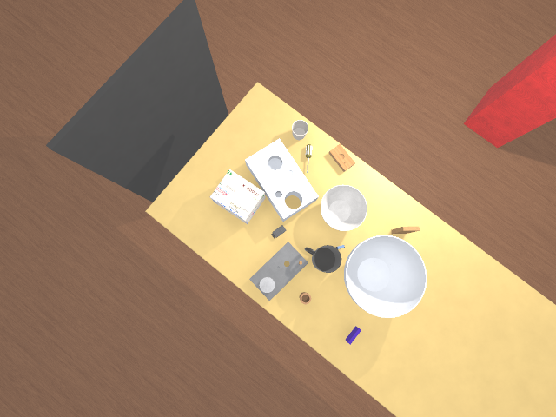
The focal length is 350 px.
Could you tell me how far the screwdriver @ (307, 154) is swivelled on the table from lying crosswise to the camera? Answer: 85 degrees
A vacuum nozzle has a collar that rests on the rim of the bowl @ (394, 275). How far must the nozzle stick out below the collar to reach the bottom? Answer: 12cm
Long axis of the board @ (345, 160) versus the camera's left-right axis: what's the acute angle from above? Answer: 53 degrees
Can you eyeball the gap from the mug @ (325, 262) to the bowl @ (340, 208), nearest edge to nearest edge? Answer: 5cm
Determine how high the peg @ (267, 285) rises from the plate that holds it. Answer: 4cm
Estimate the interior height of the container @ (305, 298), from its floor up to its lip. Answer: 5cm
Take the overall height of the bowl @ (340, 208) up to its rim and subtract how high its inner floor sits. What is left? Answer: 6cm
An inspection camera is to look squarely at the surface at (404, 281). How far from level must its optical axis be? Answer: 38 degrees
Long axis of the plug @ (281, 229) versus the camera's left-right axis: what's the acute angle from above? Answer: 36 degrees
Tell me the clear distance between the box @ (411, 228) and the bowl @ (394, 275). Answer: 3cm
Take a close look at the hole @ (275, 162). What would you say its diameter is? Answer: 5cm
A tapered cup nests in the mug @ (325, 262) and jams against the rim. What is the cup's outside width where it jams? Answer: 8cm
